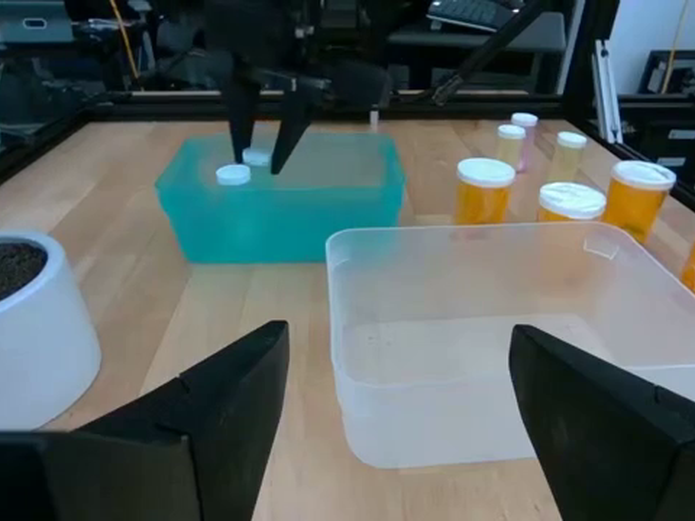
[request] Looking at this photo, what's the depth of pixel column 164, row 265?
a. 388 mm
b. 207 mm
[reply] a
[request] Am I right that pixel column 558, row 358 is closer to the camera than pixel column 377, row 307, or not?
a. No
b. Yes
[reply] b
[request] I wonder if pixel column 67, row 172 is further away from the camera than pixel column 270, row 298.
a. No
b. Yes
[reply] b
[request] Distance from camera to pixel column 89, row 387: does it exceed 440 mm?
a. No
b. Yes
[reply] a
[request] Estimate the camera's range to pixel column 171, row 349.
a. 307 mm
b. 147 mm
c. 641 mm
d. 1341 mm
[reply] a
